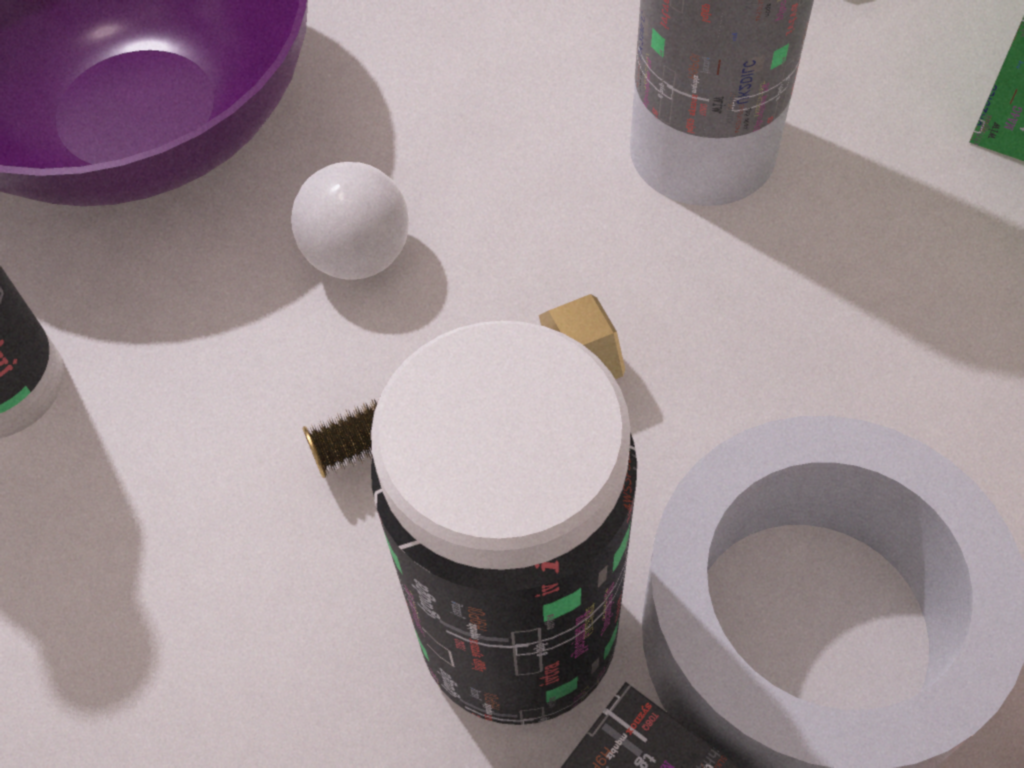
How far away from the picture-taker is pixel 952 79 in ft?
1.686

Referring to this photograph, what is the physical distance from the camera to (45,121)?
0.513 m

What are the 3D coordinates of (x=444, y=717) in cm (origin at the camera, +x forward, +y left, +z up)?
(38.7, 2.1, -10.6)

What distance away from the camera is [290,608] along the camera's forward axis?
1.335 feet

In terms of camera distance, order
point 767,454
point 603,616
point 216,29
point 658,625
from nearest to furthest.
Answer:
point 603,616
point 658,625
point 767,454
point 216,29

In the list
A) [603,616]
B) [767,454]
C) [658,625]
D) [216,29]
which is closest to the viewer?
[603,616]

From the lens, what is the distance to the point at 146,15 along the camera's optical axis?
1.761 feet

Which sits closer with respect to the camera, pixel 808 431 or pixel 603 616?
pixel 603 616

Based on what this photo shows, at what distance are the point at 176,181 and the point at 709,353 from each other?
0.208 meters

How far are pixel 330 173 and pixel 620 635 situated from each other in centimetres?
19.4

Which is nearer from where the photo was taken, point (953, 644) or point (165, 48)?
point (953, 644)

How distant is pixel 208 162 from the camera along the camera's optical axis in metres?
0.454

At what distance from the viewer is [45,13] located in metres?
0.527

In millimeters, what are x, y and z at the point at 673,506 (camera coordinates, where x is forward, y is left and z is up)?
(369, -49, -37)

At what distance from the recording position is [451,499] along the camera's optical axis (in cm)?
26.7

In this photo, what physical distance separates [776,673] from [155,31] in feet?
1.229

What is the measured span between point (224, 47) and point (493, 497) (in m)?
0.334

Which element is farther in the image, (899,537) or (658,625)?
(899,537)

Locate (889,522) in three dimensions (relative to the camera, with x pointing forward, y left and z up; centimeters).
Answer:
(39.1, -12.1, -4.4)

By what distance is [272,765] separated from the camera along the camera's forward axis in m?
0.381

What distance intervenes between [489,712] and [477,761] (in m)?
0.020

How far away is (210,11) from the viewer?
0.531 metres

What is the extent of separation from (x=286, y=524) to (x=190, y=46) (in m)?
0.232
